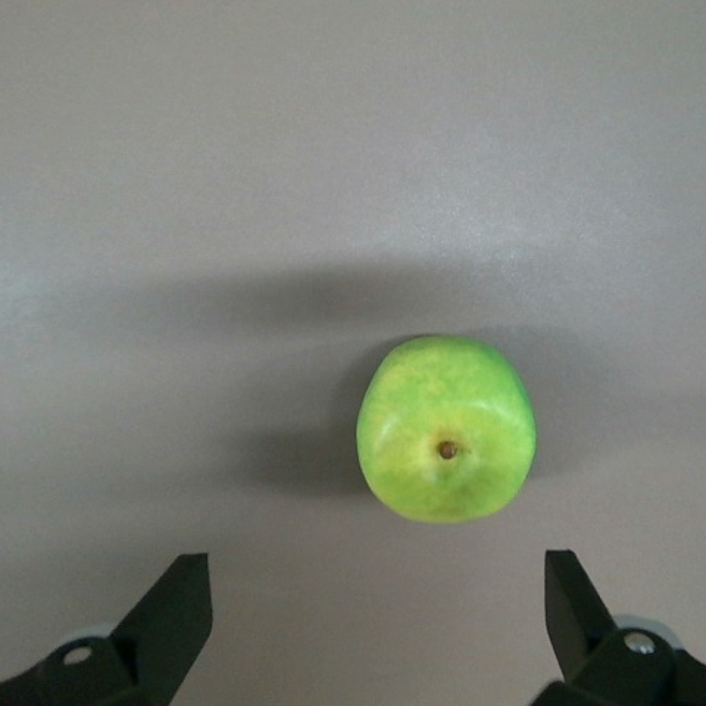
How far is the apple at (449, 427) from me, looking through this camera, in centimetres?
23.0 centimetres
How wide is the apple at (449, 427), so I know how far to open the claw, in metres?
0.075 metres
